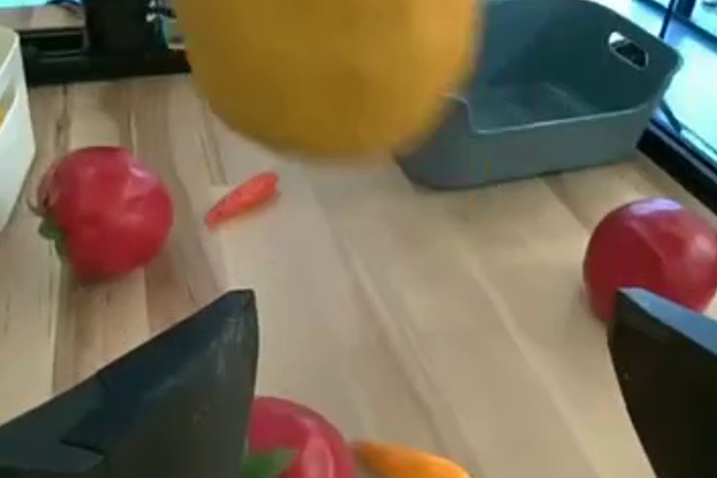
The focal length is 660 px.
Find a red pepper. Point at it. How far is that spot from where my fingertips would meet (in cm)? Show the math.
Where the fingertips would meet: pixel (447, 318), depth ≈ 10.9 cm
Red pepper: pixel (252, 194), depth ≈ 41.2 cm
Forward = object depth − fingertip depth = 41.2 − 10.9 = 30.3 cm
Right of the fingertips ≈ -9.2 cm
Down from the fingertips ≈ -2.6 cm
Total distance = √(forward² + right² + down²) = √(30.3² + (-9.2)² + (-2.6)²) = 31.8 cm
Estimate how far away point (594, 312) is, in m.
0.358
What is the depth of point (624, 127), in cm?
45.2
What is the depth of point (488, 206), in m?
0.430
